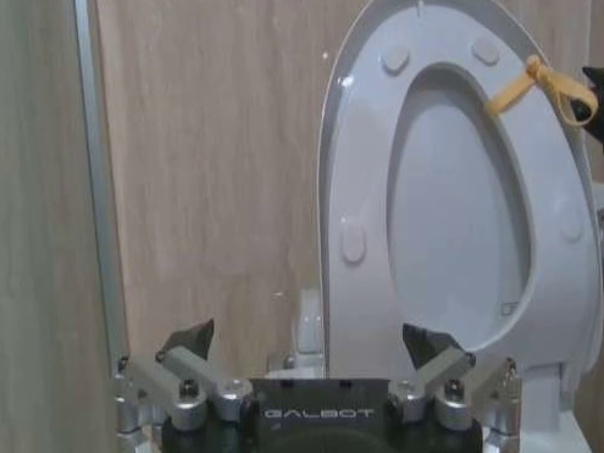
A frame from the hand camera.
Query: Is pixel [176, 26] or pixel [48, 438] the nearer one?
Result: pixel [48, 438]
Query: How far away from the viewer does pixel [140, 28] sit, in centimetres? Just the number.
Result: 77
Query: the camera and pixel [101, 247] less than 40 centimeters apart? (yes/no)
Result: no
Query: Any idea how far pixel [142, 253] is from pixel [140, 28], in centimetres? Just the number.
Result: 35
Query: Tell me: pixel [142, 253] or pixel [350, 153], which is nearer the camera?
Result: pixel [350, 153]
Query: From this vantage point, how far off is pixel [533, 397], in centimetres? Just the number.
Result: 56
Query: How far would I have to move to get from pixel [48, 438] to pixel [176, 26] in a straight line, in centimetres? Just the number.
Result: 60
